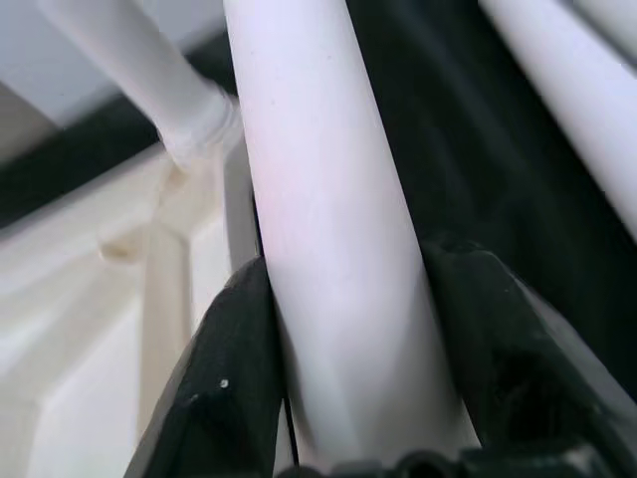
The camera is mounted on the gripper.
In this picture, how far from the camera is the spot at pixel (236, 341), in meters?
0.064 meters, roughly.

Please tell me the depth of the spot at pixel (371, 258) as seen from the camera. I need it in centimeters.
Somewhere near 7.6 centimeters.

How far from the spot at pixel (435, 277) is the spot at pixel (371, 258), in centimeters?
My estimate is 1.4 centimeters.

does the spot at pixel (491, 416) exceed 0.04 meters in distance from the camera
yes

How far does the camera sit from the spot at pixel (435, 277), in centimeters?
The camera is 7.9 centimeters from the spot at pixel (435, 277).

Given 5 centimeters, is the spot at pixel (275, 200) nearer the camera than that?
no

